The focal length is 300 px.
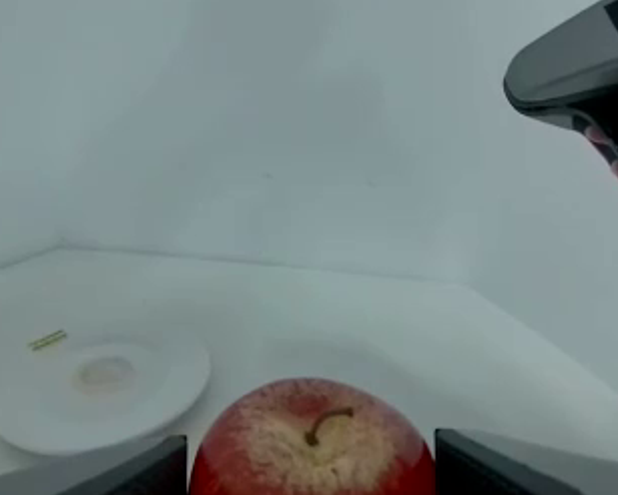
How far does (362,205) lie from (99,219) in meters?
0.485

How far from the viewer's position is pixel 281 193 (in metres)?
0.524

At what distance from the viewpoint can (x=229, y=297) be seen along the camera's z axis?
1.196 feet

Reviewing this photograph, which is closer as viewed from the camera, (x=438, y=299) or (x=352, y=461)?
(x=352, y=461)

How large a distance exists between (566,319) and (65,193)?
100.4 centimetres

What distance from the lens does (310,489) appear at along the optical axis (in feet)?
0.218

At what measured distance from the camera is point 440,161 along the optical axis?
1.710 ft

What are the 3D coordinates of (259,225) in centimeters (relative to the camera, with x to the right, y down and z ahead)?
(-8.6, -3.9, 53.2)

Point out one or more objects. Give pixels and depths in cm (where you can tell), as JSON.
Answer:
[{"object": "white plate", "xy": [95, 381]}, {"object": "red apple", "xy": [312, 491], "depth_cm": 6.6}]

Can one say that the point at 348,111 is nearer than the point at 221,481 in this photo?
No

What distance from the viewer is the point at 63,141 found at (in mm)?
477

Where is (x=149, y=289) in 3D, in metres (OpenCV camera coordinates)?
(-0.202, 0.049, 0.357)

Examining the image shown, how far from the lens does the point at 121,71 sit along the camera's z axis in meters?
0.463

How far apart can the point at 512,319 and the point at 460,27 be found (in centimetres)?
52.7

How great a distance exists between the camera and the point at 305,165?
516mm

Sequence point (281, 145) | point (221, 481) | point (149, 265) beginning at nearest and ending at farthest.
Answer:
point (221, 481) < point (149, 265) < point (281, 145)

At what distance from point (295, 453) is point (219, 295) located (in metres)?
0.310

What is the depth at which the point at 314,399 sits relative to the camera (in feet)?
0.311
